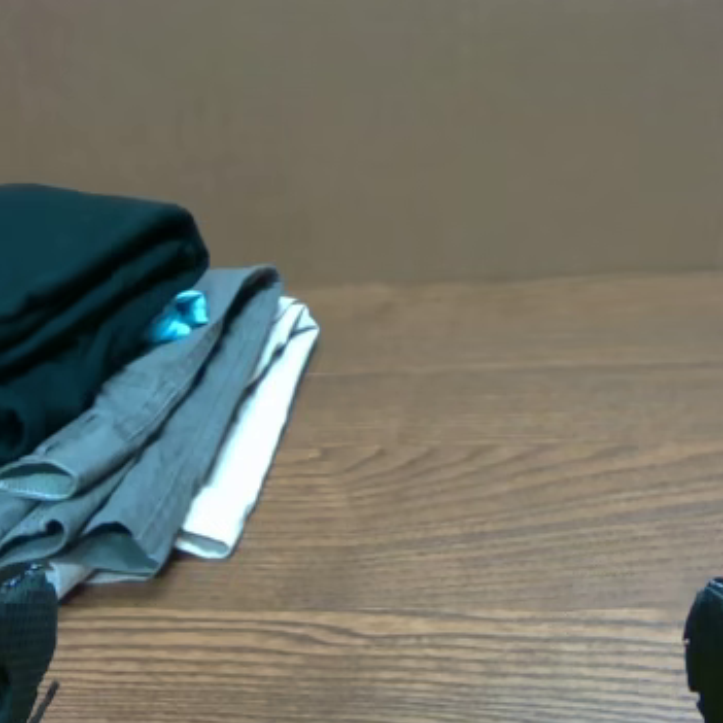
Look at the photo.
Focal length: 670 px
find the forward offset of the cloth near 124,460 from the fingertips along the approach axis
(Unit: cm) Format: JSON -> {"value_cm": 19.8}
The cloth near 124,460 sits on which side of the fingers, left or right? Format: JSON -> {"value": "left"}
